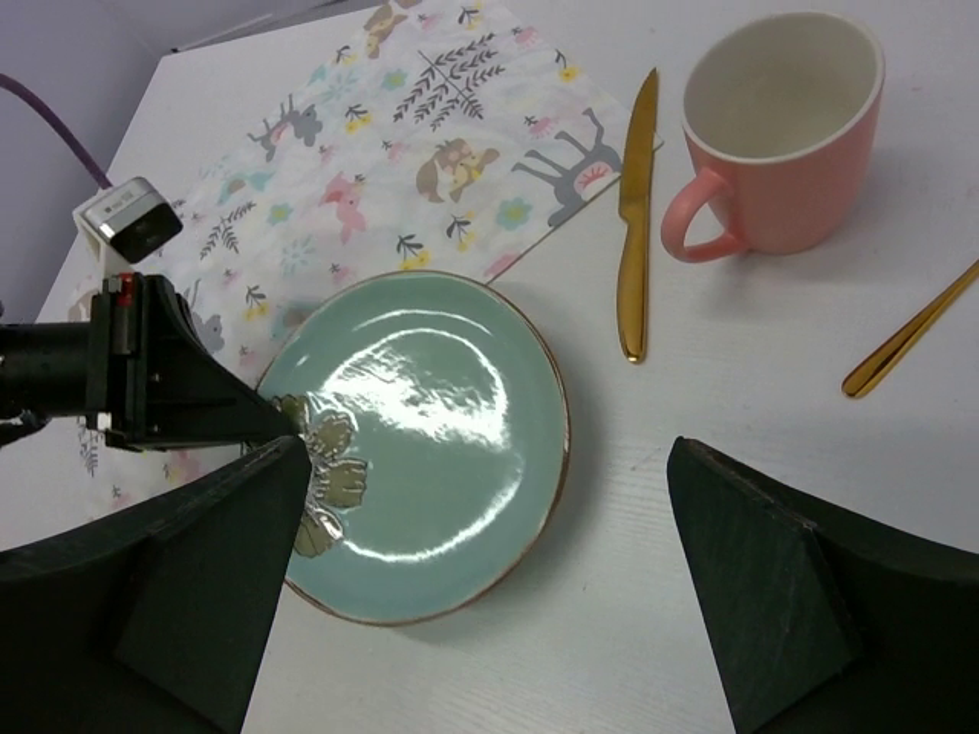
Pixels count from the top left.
To centre the mug by trimming the frame, which side should I trim, left or right? Return JSON.

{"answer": "left"}

Pushing the mug rightward: does that bring it nearer the image centre? Return JSON.

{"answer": "no"}

